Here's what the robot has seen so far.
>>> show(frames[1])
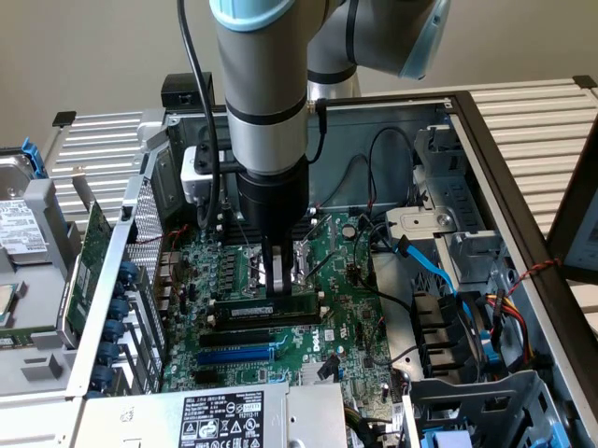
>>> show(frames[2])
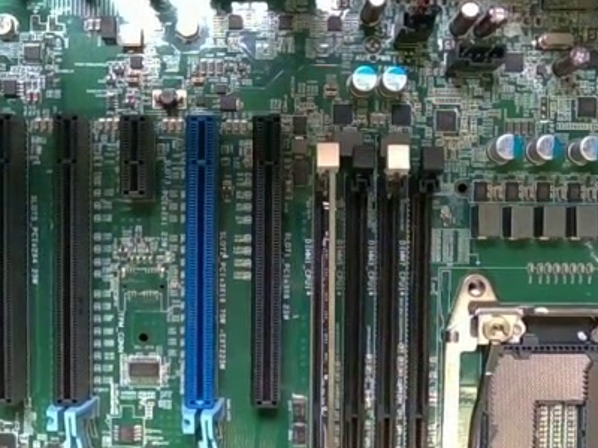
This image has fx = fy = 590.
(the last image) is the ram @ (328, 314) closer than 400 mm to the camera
Yes.
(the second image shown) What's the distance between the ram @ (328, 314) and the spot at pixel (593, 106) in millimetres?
Around 110 mm.
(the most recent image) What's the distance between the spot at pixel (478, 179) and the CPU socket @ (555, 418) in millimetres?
Around 82 mm.
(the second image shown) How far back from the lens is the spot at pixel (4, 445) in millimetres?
Around 183 mm.
